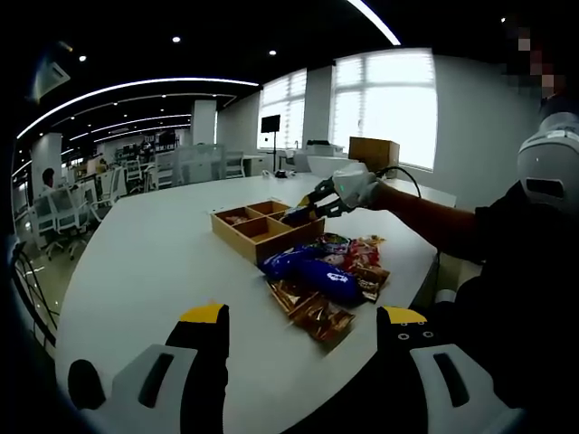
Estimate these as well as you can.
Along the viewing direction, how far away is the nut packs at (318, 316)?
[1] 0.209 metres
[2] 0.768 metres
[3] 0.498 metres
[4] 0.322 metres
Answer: [1] 0.209 metres
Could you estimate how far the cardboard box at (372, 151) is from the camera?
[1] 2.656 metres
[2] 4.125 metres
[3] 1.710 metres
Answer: [3] 1.710 metres
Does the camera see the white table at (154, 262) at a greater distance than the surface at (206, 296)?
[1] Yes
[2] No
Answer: [1] Yes
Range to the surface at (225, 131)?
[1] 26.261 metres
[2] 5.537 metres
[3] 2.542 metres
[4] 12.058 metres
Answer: [2] 5.537 metres
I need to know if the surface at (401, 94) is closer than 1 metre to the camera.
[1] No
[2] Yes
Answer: [1] No
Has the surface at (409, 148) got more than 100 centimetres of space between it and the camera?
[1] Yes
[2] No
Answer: [1] Yes
